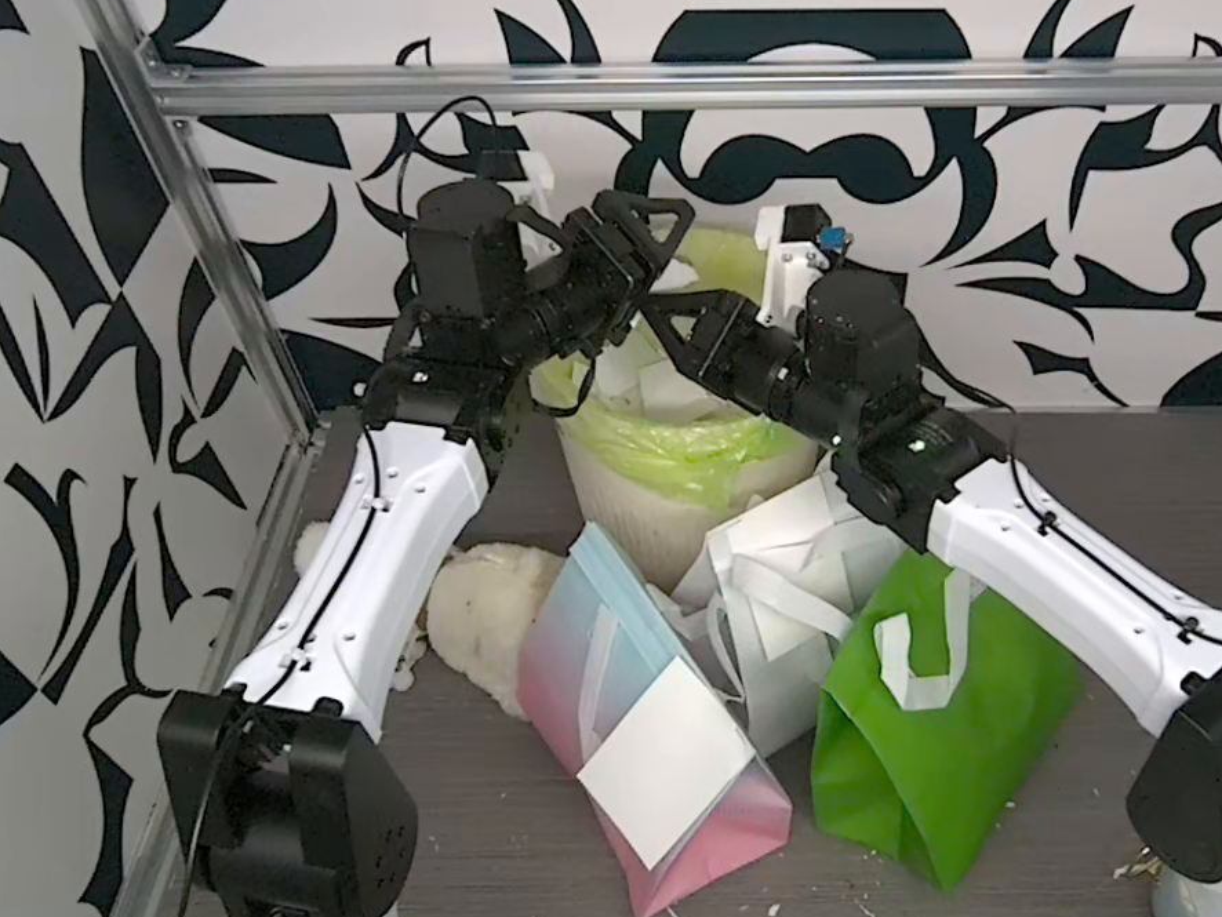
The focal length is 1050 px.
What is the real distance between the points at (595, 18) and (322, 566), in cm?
62.3
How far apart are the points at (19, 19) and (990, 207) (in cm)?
87.0
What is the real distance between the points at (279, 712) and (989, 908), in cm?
61.8
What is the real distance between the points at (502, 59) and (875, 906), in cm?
81.9
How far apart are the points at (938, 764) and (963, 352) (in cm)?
58.3
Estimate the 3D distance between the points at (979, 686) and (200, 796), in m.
0.565
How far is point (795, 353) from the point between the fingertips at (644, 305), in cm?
14.1
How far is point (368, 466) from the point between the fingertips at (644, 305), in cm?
27.7
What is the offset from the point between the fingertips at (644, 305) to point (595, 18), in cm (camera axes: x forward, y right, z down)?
15.5, -6.0, -28.7
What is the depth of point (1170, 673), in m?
0.535
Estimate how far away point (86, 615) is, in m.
0.892
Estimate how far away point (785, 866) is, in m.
0.892
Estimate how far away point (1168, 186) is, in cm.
106.1
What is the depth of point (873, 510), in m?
0.648
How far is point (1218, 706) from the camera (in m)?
0.518
